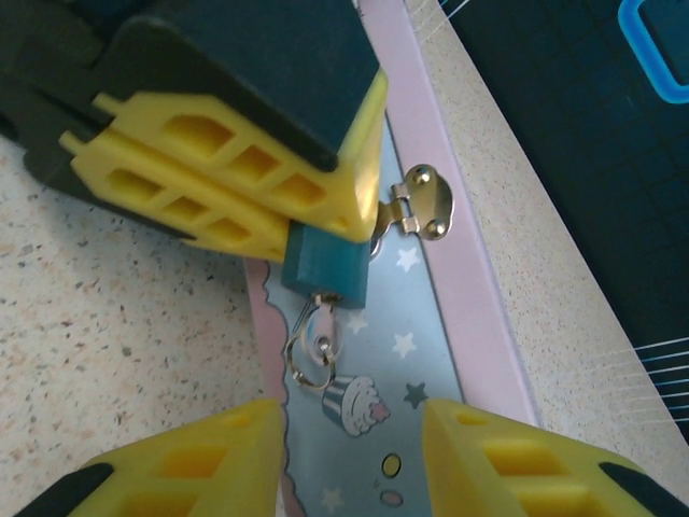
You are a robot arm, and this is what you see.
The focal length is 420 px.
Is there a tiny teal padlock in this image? yes
